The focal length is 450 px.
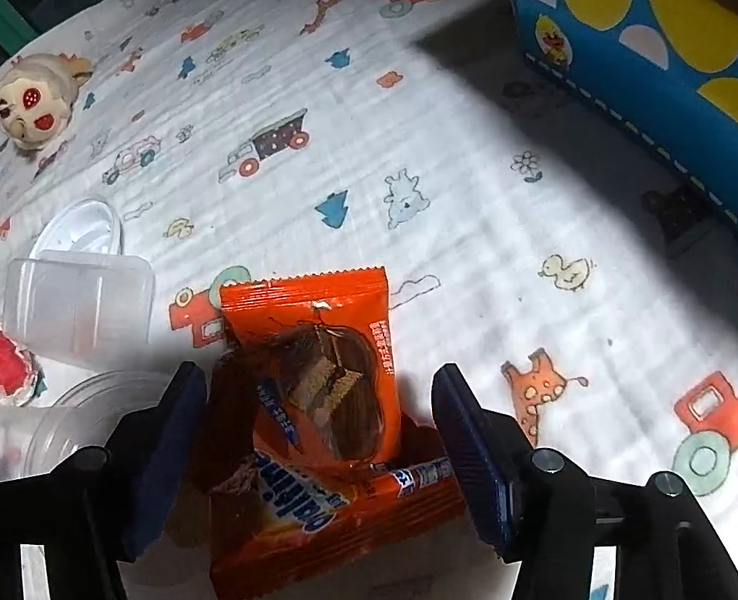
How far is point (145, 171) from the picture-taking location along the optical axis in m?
0.252

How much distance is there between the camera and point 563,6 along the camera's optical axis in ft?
0.412

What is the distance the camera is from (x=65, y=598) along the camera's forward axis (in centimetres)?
4.1

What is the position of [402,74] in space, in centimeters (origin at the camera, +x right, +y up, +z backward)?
(2.0, 11.8, -21.4)

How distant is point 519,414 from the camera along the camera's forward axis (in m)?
0.135

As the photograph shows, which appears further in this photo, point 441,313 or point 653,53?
point 441,313

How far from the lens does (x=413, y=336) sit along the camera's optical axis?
0.519ft

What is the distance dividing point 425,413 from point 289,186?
12.4cm

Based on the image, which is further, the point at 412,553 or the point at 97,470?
the point at 412,553

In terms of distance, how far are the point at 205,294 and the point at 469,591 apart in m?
0.164

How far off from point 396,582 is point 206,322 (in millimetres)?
133

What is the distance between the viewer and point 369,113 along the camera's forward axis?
0.687 ft

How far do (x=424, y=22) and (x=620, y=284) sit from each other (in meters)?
0.189

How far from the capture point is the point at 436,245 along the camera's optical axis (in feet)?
0.556

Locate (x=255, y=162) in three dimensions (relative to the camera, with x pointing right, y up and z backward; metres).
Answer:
(-0.058, 0.071, -0.220)

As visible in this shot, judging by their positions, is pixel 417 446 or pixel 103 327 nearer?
pixel 417 446

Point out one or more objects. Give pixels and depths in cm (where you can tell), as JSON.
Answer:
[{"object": "orange snack wrapper", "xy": [286, 536], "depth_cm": 10.1}, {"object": "cloth", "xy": [386, 116], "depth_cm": 20.5}, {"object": "clear bowl", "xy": [77, 428]}, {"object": "blue tissue box", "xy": [712, 80]}]

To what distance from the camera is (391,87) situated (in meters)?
0.213
